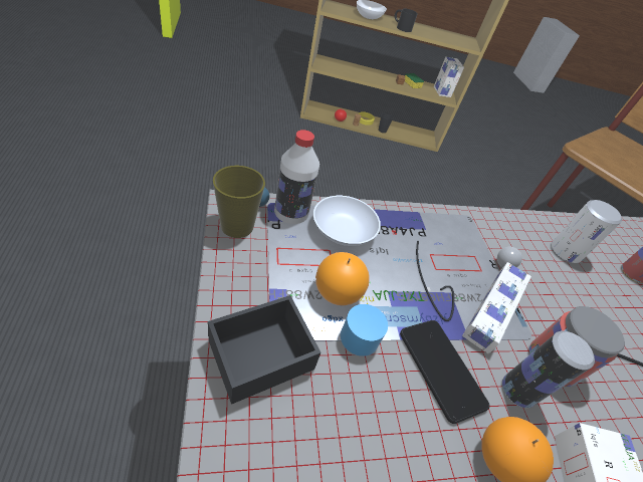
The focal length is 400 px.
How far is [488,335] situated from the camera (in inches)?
23.90

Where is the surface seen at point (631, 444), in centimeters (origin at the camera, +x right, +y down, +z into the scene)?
(39.7, 26.0, 50.8)

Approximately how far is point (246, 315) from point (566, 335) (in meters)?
0.418

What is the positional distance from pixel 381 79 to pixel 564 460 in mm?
1936

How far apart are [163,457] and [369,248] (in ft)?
2.505

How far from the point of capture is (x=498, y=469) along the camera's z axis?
18.50 inches

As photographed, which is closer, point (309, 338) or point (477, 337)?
point (309, 338)

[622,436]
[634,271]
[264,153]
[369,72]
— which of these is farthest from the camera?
[369,72]

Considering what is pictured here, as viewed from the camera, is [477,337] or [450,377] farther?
[477,337]

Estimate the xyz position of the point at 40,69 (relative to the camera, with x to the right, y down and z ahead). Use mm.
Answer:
(-1468, -896, 2074)

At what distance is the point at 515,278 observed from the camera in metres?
0.704

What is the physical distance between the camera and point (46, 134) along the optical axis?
174.1cm

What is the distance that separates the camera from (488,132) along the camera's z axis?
253.7 centimetres

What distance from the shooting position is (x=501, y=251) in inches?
29.63

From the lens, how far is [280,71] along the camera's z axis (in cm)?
257.2

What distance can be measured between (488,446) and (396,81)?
6.429ft

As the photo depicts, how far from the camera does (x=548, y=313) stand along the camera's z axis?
0.710m
